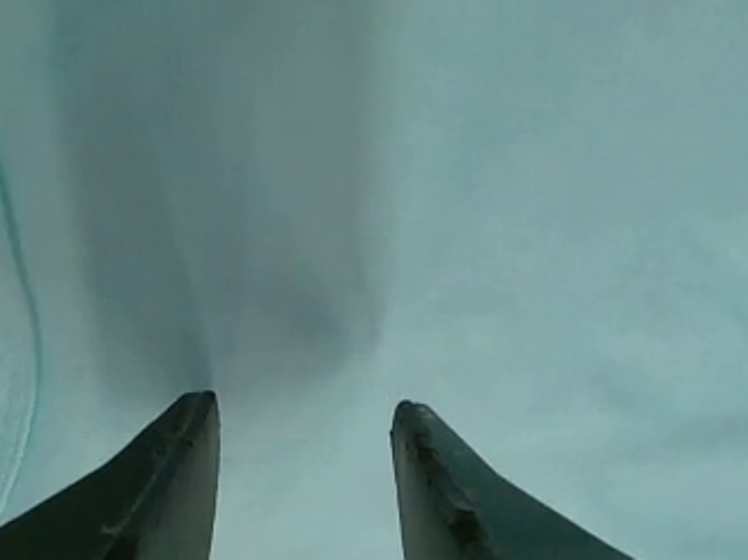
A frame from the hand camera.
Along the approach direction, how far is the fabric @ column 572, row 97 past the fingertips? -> around 47 millimeters
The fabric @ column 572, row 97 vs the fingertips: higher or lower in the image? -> higher
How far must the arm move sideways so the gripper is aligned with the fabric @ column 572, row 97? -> right by 46 millimeters
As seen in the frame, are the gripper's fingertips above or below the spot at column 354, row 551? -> above
